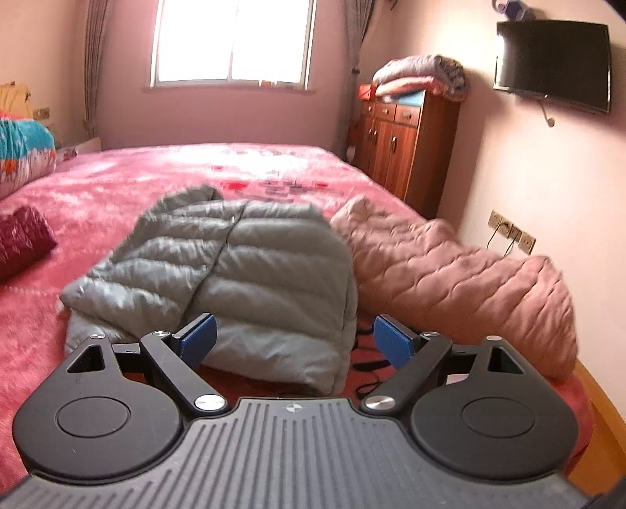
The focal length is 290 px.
Q: What's the length of the vector from the point at (295,104) to the point at (335,98) in feet? Answer in JSON.
A: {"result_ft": 1.3}
Q: What's the length of the vector from the point at (534,222) to the point at (406,168) in feet? Answer in JSON.
A: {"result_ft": 2.8}
Q: What's the length of the vector from the point at (295,92) to the point at (136,114) in feet? Answer in JSON.
A: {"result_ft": 4.8}
Q: is the point at (406,168) nearer to camera compared to the point at (295,92)
Answer in JSON.
A: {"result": true}
